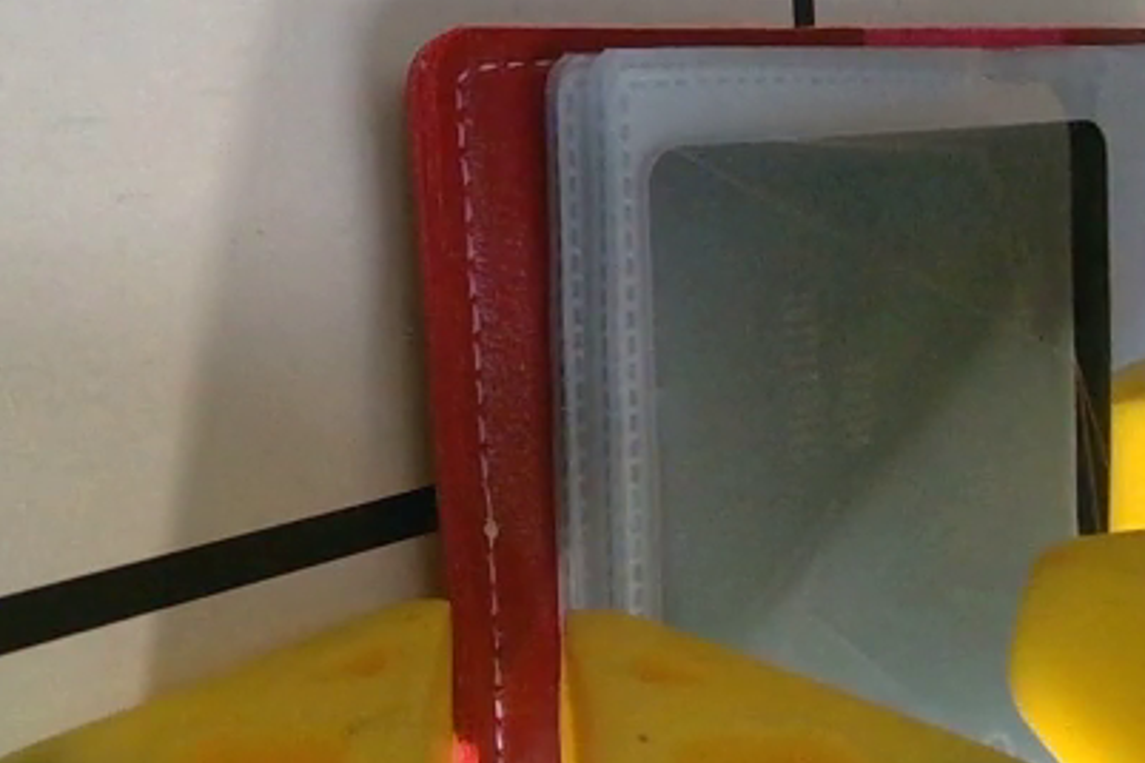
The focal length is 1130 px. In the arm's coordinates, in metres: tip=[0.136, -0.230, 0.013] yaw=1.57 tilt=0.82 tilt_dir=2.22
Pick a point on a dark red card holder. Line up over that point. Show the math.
Dark red card holder: pixel (488, 274)
Going straight down, the gripper lands at: (504, 661)
Offset right in the image: about -0.002 m
Offset up in the image: about 0.032 m
Image right, in the arm's axes = (cos(yaw), sin(yaw)) = (cos(1.57), sin(1.57)) = (0.001, 1.000)
Image up, in the arm's axes = (-sin(yaw), cos(yaw)) = (-1.000, 0.001)
Move = offset right * image right + offset up * image up = -0.002 * (0.001, 1.000) + 0.032 * (-1.000, 0.001) = (-0.032, -0.002) m
Target = tip + move = (0.136, -0.230) + (-0.032, -0.002) = (0.104, -0.232) m
Length of the move = sqrt((-0.032)^2 + (-0.002)^2) = 0.032 m
Lined up to begin with (within 0.02 m)? 0.032 >= 0.02, so no
